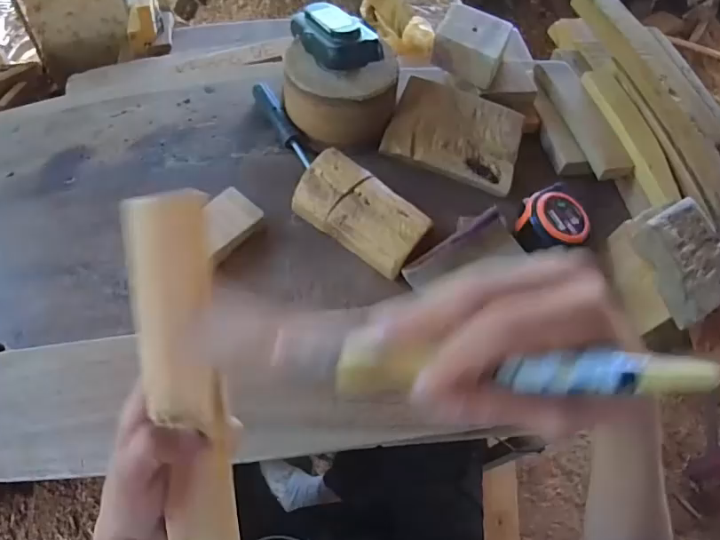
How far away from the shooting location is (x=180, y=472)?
0.25 m

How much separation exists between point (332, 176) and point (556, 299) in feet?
0.91

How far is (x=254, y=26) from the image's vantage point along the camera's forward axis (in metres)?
0.73

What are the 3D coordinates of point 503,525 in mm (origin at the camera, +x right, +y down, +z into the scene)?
(315, 519, 1029)

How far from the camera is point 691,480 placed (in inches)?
44.07

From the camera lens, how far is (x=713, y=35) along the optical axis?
209.2 cm

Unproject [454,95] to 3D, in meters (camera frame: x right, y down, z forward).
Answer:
(0.092, -0.164, 0.493)

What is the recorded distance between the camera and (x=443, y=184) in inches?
19.11

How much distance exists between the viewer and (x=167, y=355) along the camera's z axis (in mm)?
247

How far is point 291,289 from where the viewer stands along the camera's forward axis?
42.9cm

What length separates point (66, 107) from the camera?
512 mm

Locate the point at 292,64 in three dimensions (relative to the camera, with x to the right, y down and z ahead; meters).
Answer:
(-0.053, -0.178, 0.448)

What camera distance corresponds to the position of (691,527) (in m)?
1.07

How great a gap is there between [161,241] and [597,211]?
42.3cm
